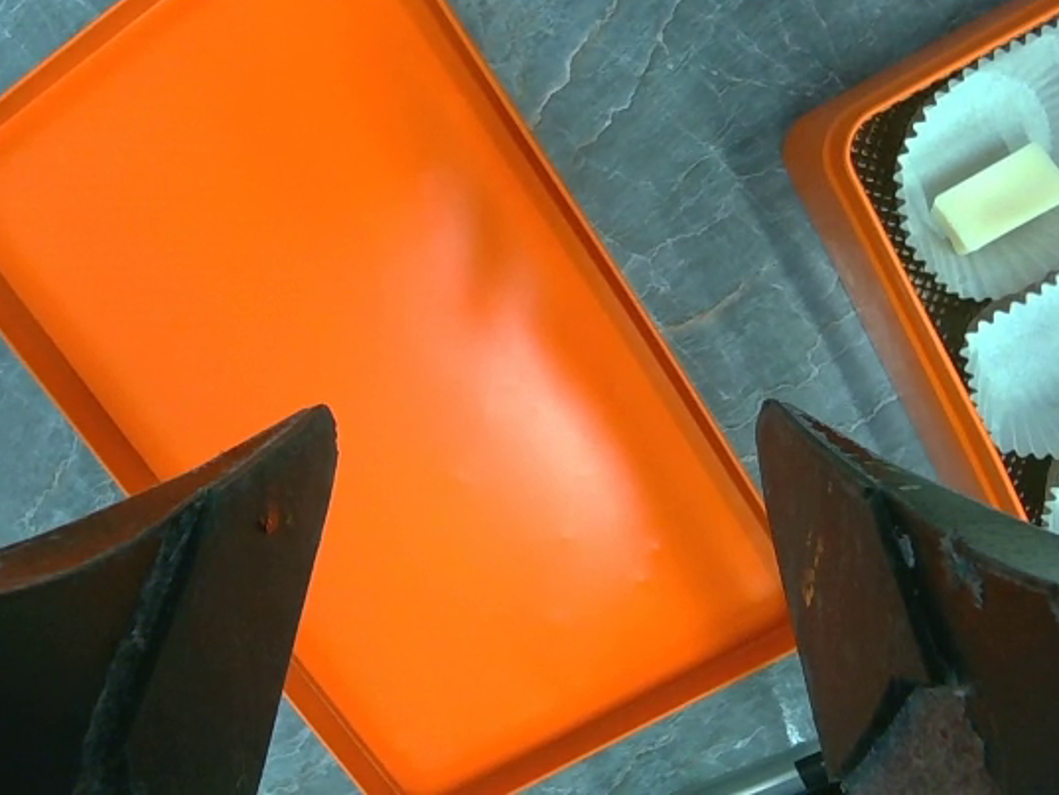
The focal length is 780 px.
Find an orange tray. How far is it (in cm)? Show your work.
Position in the image: (269, 198)
Endpoints: (110, 12), (650, 719)
Size in the image = sqrt((650 - 110)**2 + (719 - 12)**2) = 890 px
Physical size ~ 32.8 cm
Depth = focal length * physical size / size in the image = 780 * 32.8 / 890 = 28.7 cm
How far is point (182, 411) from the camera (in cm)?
29.6
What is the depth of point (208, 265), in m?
0.28
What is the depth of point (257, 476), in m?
0.11
